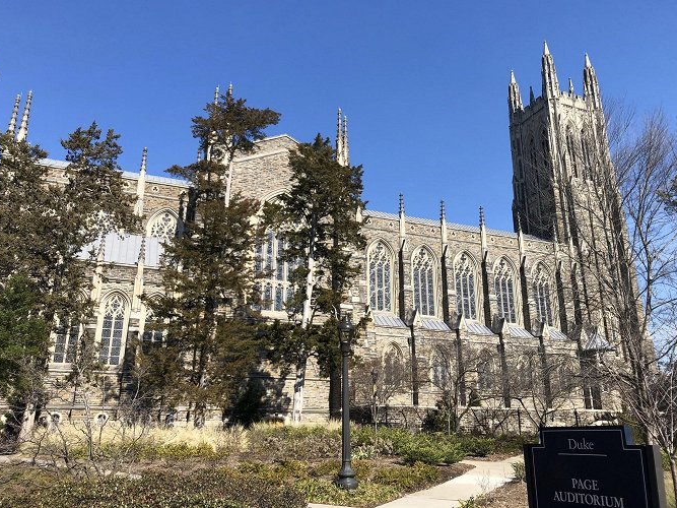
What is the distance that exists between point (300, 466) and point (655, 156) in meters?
10.7

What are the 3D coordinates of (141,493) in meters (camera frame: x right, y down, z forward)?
(-2.85, 3.45, 7.39)

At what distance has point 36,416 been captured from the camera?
2038 centimetres

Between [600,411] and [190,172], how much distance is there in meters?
25.6

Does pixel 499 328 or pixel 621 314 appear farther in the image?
pixel 499 328

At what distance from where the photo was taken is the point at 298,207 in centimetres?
2512

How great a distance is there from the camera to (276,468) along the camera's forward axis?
12573mm

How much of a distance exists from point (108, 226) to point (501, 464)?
19284 mm

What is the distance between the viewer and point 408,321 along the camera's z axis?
113ft

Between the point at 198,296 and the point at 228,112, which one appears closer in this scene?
the point at 198,296

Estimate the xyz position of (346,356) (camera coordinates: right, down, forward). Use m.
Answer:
(0.20, 2.48, 12.40)

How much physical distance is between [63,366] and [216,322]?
8.25 meters

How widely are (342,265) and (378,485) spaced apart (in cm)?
1402

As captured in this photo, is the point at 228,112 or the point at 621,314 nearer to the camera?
the point at 621,314

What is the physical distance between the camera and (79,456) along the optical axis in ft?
43.4

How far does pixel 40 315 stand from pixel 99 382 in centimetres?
358

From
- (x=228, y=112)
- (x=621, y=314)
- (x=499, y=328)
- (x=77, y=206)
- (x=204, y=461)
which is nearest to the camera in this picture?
(x=621, y=314)

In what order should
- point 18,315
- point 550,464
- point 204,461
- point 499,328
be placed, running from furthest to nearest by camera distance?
point 499,328, point 18,315, point 204,461, point 550,464

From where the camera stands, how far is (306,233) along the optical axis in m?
24.6

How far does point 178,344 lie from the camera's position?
68.3ft

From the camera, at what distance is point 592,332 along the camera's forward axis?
13.9m

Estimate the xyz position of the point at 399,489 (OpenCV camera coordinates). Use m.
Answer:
(1.33, 5.15, 11.18)

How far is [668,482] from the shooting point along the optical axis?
32.2ft
